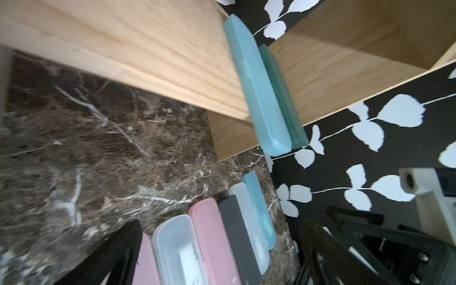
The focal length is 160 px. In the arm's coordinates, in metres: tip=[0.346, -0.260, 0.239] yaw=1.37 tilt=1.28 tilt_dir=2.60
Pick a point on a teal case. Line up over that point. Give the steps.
Teal case: pixel (271, 131)
Where the gripper would land: (98, 252)
Offset right in the image ≈ 0.063 m
Offset up in the image ≈ 0.102 m
Image right, in the arm's axes = (cos(yaw), sin(yaw)) = (cos(1.37), sin(1.37)) = (0.199, 0.980)
Image up, in the arm's axes = (-sin(yaw), cos(yaw)) = (-0.980, 0.199)
Move = offset right × image right + offset up × image up = 0.063 × (0.199, 0.980) + 0.102 × (-0.980, 0.199) = (-0.087, 0.082) m
Target = tip + move = (0.346, -0.260) + (-0.087, 0.082) = (0.259, -0.178) m
Length of the move = √((-0.087)² + 0.082²) = 0.120 m
Already lined up (within 0.02 m)? 0.120 ≥ 0.02, so no
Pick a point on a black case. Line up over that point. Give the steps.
Black case: pixel (231, 217)
Where the gripper would land: (98, 252)
Offset right in the image ≈ 0.247 m
Offset up in the image ≈ 0.079 m
Image right, in the arm's axes = (cos(yaw), sin(yaw)) = (cos(1.37), sin(1.37)) = (0.199, 0.980)
Image up, in the arm's axes = (-sin(yaw), cos(yaw)) = (-0.980, 0.199)
Move = offset right × image right + offset up × image up = 0.247 × (0.199, 0.980) + 0.079 × (-0.980, 0.199) = (-0.028, 0.258) m
Target = tip + move = (0.346, -0.260) + (-0.028, 0.258) = (0.318, -0.002) m
Length of the move = √((-0.028)² + 0.258²) = 0.260 m
Already lined up (within 0.02 m)? 0.260 ≥ 0.02, so no
